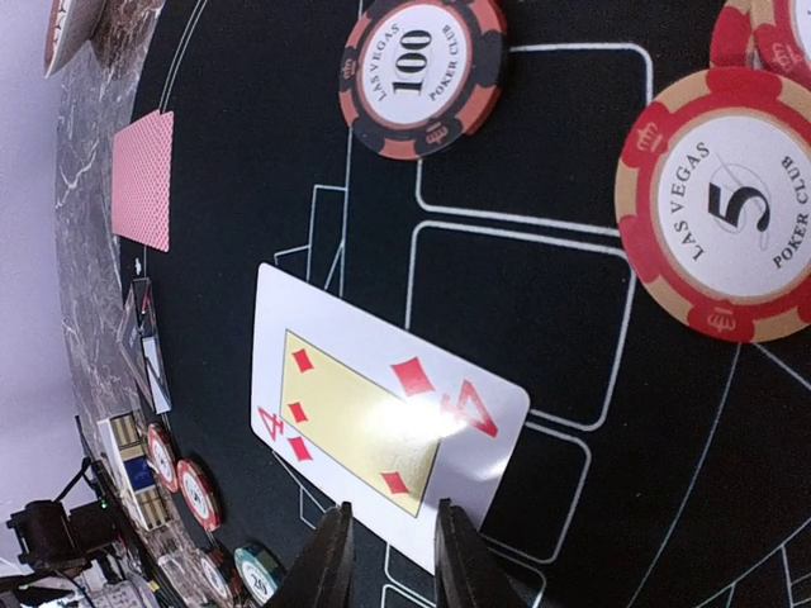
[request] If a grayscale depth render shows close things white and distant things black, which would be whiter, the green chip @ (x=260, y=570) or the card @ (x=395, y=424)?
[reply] The card
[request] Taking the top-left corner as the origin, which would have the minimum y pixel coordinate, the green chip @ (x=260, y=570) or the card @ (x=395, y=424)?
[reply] The card
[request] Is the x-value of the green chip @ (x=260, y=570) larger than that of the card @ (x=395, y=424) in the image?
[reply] No
